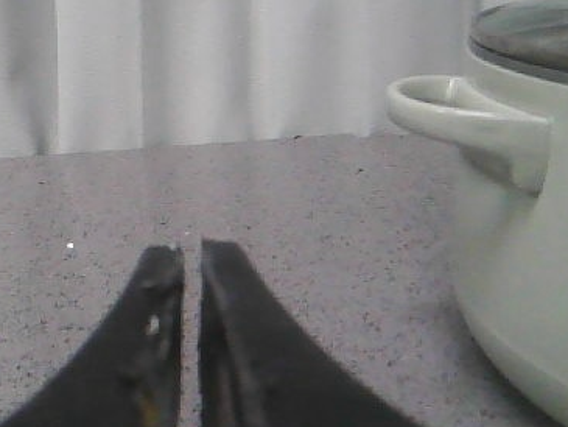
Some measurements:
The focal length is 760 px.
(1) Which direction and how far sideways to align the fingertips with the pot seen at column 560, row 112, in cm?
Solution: The side offset from the fingertips to the pot seen at column 560, row 112 works out to 12.1 cm right.
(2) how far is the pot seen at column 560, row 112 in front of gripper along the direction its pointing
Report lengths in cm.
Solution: Measured along the approach axis, the fingertips are short of the pot seen at column 560, row 112 by 13.1 cm.
